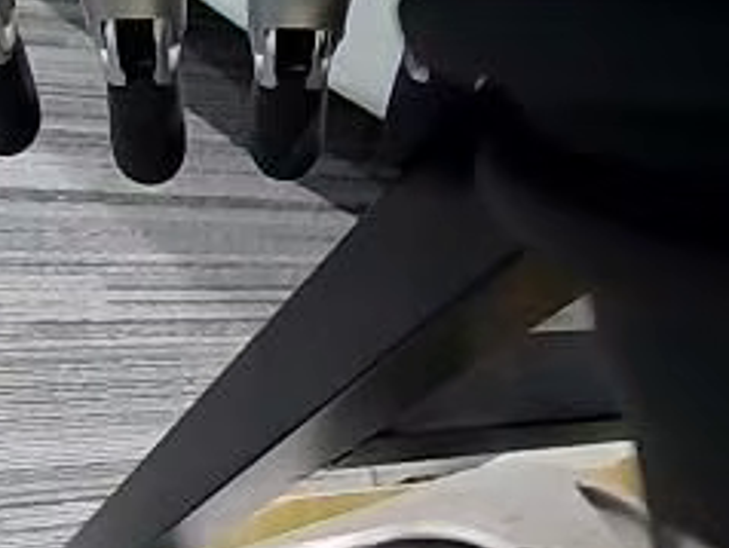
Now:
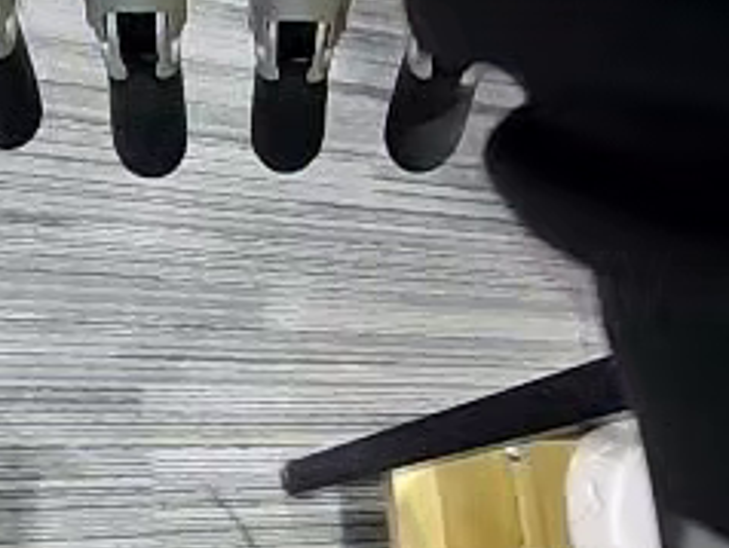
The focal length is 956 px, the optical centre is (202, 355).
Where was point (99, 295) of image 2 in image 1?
out of view
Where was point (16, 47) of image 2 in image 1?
on the gripper
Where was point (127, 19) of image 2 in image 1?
on the gripper
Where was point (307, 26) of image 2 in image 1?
on the gripper
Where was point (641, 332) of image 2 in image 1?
on the gripper
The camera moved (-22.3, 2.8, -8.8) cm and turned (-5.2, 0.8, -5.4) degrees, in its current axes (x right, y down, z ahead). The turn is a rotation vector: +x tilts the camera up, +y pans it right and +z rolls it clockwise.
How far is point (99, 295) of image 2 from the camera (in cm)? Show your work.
In image 1: out of view, so can't triangulate
Depth by eye ≈ 69.6 cm
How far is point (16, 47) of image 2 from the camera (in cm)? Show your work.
In image 1: it moves with the camera, so can't triangulate
Depth by eye ≈ 16.5 cm
